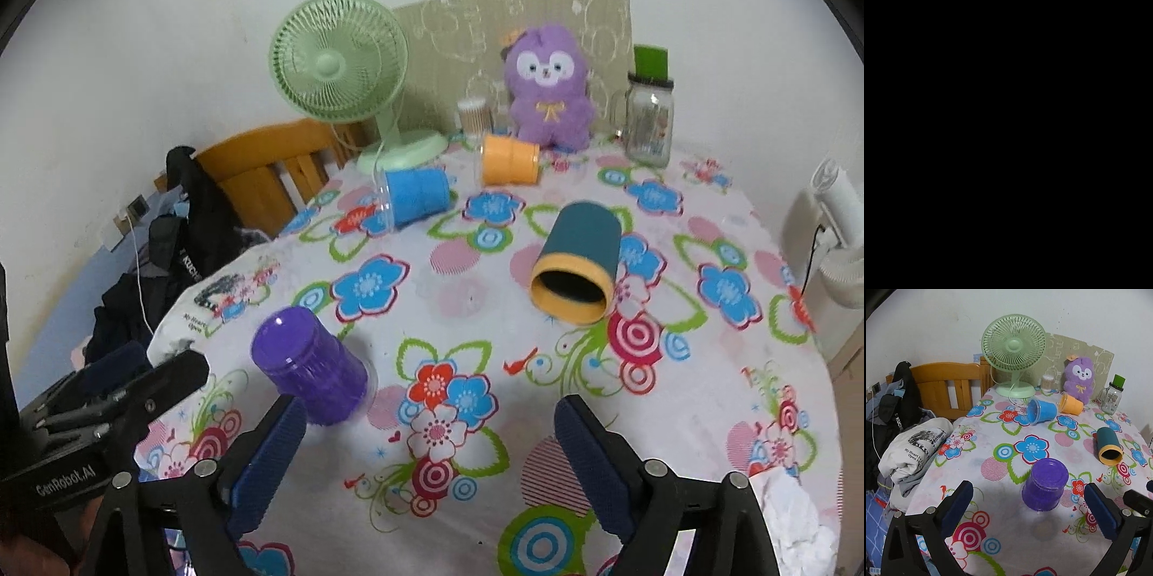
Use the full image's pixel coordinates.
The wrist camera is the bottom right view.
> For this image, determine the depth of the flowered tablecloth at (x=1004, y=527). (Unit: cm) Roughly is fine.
The depth is 19 cm.
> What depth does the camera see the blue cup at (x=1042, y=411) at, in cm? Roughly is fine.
36 cm, roughly.
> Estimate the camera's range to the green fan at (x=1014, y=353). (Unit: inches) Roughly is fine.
Roughly 14 in.
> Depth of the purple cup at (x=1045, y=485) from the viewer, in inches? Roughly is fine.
It's roughly 7 in from the lens.
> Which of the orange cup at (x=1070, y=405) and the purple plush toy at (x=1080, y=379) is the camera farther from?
the purple plush toy
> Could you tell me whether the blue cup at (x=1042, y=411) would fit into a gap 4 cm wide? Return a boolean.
false
